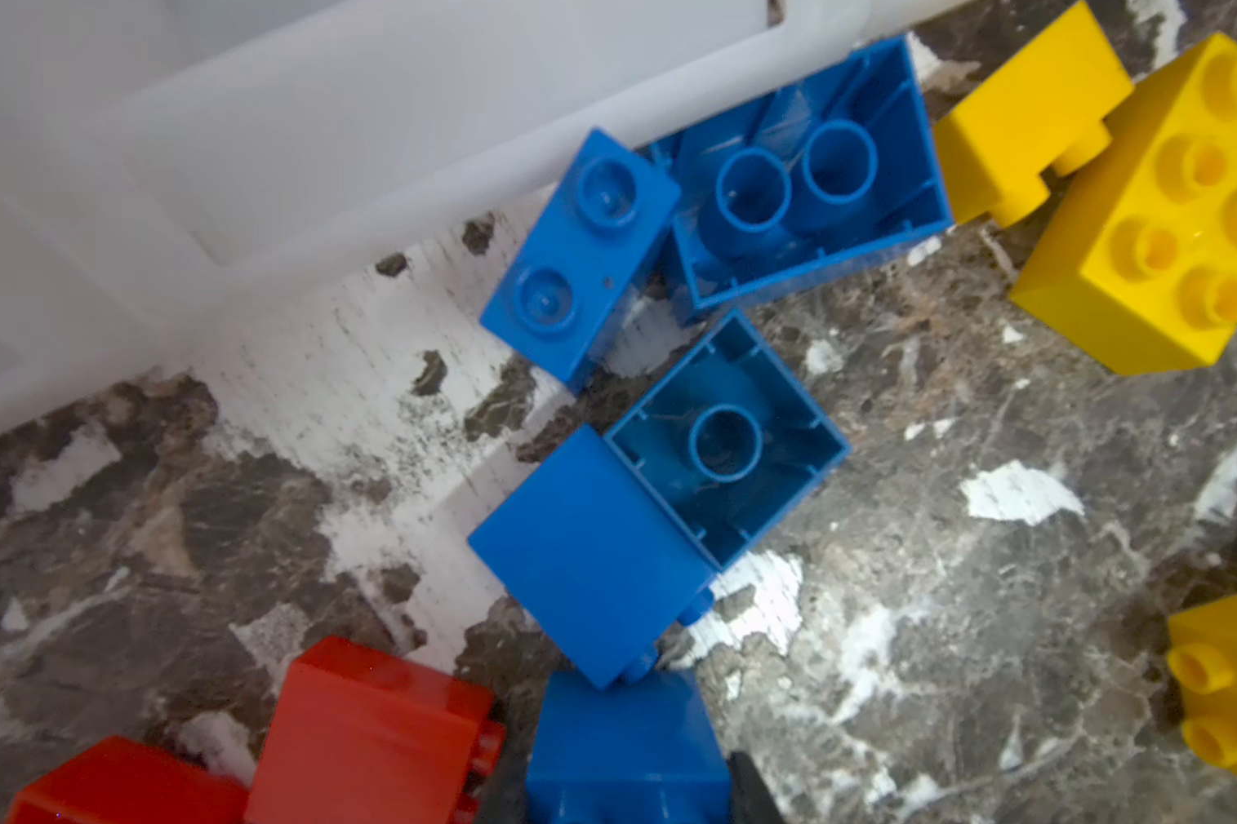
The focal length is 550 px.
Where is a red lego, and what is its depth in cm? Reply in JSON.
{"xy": [380, 735], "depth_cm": 10.6}
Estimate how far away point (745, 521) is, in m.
0.101
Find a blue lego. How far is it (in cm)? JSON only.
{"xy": [565, 294], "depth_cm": 7.9}
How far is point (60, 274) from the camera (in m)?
0.074
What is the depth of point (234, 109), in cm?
7.1
